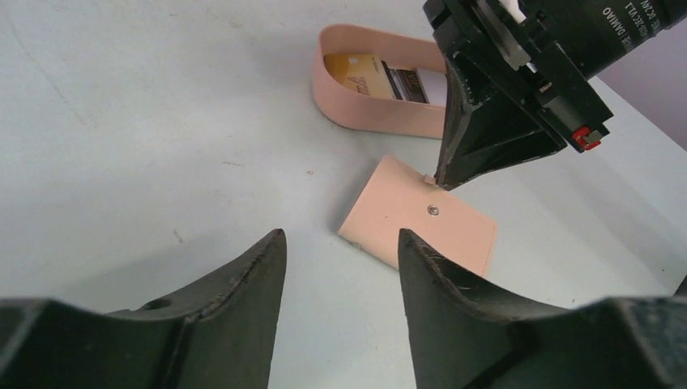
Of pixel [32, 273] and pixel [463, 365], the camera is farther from pixel [32, 273].
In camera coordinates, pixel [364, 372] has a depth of 204 millimeters.
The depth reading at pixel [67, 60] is 265 millimeters.
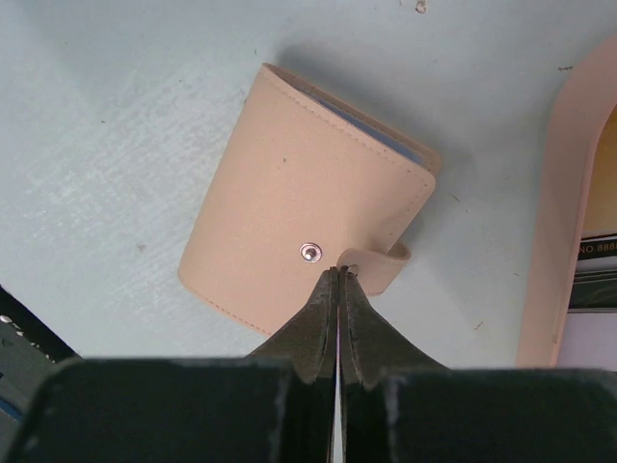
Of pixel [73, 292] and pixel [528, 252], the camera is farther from pixel [73, 292].
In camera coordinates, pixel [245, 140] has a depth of 158 millimeters.
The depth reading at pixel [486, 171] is 163 millimeters.
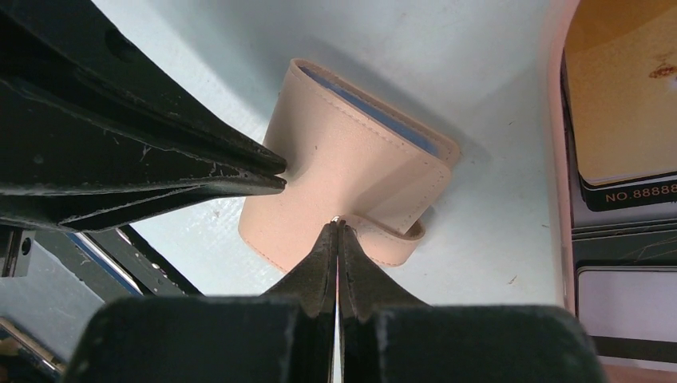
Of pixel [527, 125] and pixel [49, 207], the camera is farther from pixel [527, 125].
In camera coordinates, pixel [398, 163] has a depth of 134 millimeters.
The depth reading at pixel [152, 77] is 95 millimeters.
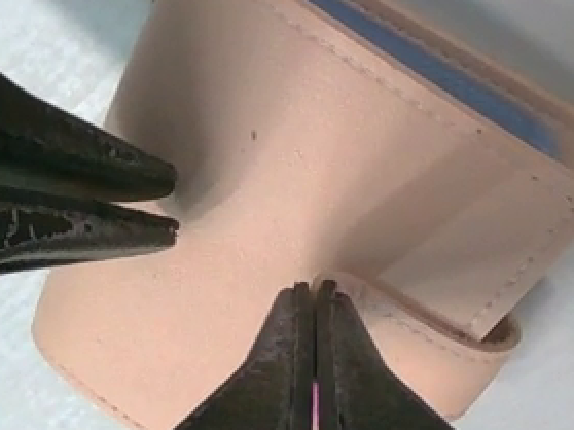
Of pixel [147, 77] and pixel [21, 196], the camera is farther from pixel [147, 77].
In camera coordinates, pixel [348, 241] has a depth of 148 millimeters.
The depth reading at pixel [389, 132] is 137 millimeters.
